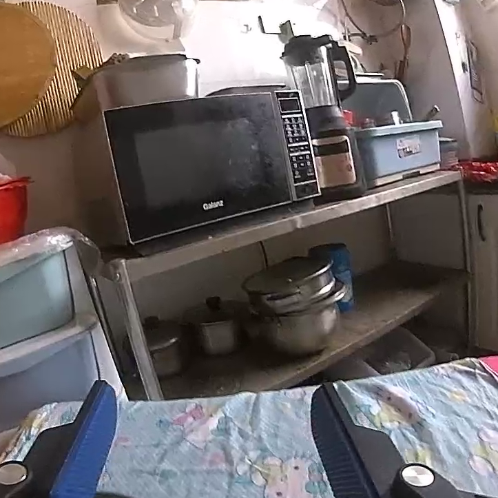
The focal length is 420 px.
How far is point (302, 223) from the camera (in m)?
0.893
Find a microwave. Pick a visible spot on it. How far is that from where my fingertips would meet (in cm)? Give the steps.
Where the fingertips would meet: pixel (216, 404), depth ≈ 12.9 cm
Microwave: pixel (157, 169), depth ≈ 76.3 cm
Ahead = object depth − fingertip depth = 76.3 − 12.9 = 63.4 cm
Right of the fingertips ≈ -10.5 cm
Down from the fingertips ≈ -25.7 cm
Straight-line distance = √(ahead² + right² + down²) = √(63.4² + (-10.5)² + (-25.7)²) = 69.2 cm
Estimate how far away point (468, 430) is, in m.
0.418
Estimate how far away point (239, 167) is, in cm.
84.4
